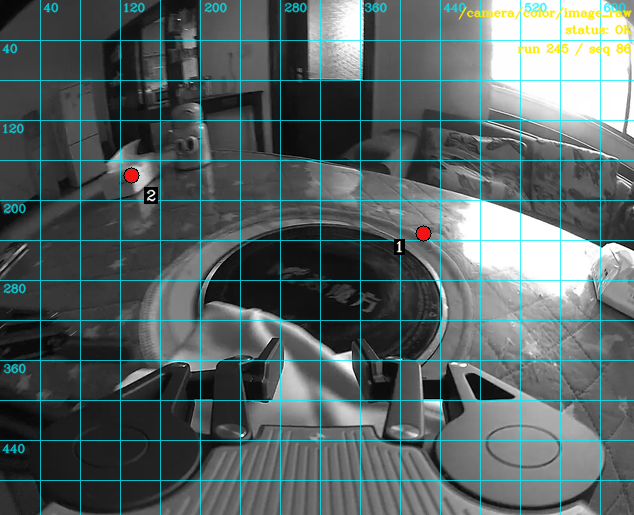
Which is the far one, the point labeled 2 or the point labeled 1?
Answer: the point labeled 2
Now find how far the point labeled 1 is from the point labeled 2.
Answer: 522 mm
